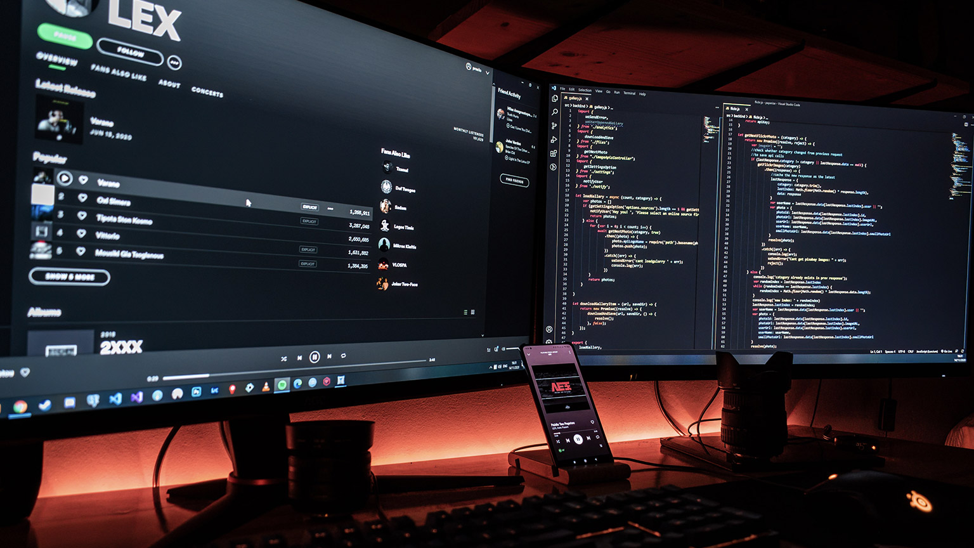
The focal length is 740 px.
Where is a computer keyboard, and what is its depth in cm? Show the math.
Position in the image: (550, 524)
Edge pixels: (214, 544), (763, 521)
Size in the image = sqrt((763 - 214)^2 + (544 - 521)^2) = 549 px
Real size ≈ 40.2 cm
Depth = focal length * real size / size in the image = 740 * 40.2 / 549 = 54.2 cm
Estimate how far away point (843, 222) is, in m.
0.935
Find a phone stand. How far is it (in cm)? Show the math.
Position in the image: (567, 472)
Edge pixels: (508, 460), (628, 476)
Size in the image = sqrt((628 - 508)^2 + (476 - 460)^2) = 121 px
Real size ≈ 12.5 cm
Depth = focal length * real size / size in the image = 740 * 12.5 / 121 = 76.4 cm
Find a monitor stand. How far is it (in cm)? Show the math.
Position in the image: (782, 461)
Edge pixels: (659, 444), (883, 461)
Size in the image = sqrt((883 - 659)^2 + (461 - 444)^2) = 225 px
Real size ≈ 26.4 cm
Depth = focal length * real size / size in the image = 740 * 26.4 / 225 = 86.8 cm
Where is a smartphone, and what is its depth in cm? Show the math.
Position in the image: (565, 406)
Edge pixels: (541, 344), (587, 463)
Size in the image = sqrt((587 - 541)^2 + (463 - 344)^2) = 128 px
Real size ≈ 13.6 cm
Depth = focal length * real size / size in the image = 740 * 13.6 / 128 = 78.6 cm
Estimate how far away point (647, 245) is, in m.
0.887
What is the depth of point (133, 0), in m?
0.558
